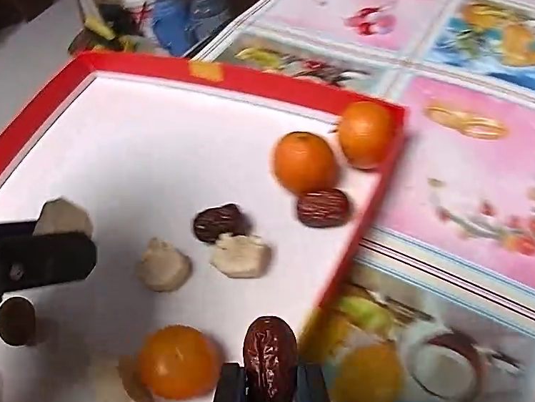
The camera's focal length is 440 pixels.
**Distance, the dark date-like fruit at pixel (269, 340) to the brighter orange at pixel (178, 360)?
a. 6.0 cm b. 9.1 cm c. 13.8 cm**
a

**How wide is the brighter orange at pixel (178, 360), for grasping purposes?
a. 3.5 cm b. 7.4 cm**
a

